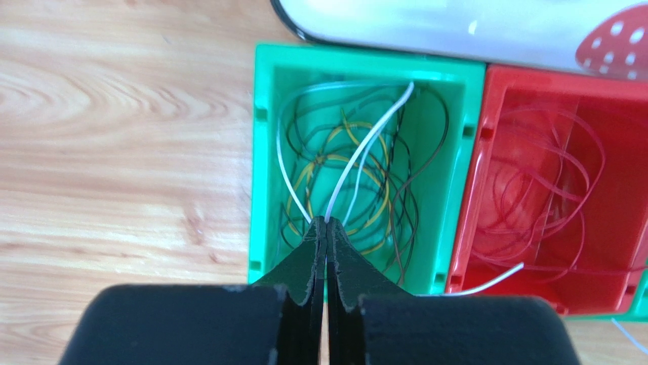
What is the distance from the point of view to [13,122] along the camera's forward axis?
0.816 ft

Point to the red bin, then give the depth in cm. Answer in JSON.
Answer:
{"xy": [468, 220], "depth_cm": 18.9}

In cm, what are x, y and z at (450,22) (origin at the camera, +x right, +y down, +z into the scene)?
(8.7, -11.6, 23.3)

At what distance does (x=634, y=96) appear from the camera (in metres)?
0.17

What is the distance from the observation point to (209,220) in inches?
10.69

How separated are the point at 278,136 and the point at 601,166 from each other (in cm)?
22.0

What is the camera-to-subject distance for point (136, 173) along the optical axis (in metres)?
0.26

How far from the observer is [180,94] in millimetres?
245

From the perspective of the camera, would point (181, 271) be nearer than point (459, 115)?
No

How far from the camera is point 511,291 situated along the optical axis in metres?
0.25

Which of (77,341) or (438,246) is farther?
(438,246)

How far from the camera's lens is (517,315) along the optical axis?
31mm

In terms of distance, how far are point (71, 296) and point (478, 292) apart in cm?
34.3

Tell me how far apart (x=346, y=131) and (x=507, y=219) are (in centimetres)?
15.4

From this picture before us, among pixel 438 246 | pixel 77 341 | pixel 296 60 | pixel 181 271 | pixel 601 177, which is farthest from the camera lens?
pixel 181 271

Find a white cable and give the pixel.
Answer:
(372,140)

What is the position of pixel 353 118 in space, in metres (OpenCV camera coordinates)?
(0.019, -0.051, 0.249)

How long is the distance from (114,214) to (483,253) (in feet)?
1.02

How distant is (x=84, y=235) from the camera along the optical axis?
0.27 metres
